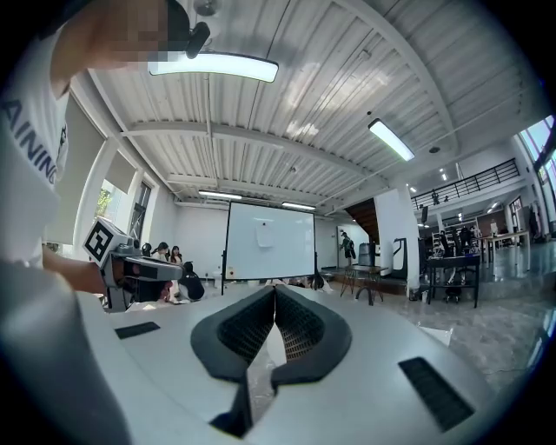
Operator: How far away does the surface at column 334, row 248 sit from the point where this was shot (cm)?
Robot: Approximately 546.1 cm.
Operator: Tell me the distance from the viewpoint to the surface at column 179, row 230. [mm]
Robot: Somewhere near 3808 mm.
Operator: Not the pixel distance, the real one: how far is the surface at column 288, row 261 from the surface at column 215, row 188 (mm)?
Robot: Roughly 3097 mm.
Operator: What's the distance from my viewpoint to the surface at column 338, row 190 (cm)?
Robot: Its depth is about 379.6 cm.
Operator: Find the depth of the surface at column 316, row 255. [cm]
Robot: 182.5 cm.
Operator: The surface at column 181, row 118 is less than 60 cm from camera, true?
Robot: No
